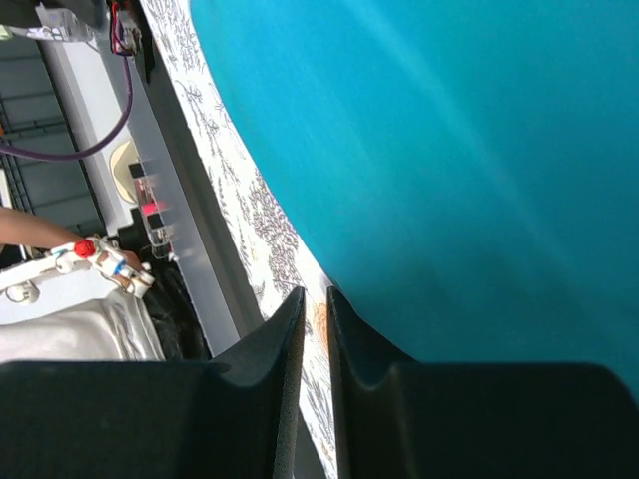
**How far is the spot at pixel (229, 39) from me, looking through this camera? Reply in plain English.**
Its depth is about 15.8 cm.

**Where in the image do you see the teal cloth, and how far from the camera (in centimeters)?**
(449, 150), 8.8 cm

